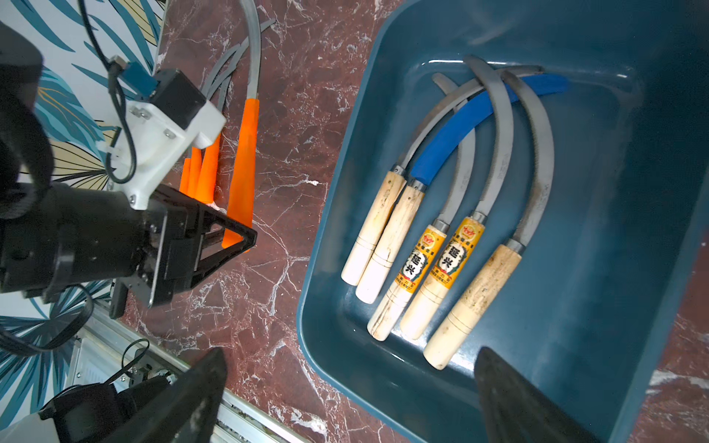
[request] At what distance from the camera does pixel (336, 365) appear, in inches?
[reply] 9.7 inches.
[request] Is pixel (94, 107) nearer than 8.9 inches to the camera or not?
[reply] No.
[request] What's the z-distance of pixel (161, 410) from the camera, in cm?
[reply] 6.5 centimetres.
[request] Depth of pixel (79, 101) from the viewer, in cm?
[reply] 47.5 centimetres.
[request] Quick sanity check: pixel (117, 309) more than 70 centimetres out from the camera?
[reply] No.
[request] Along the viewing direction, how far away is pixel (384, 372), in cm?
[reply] 25.9 centimetres.
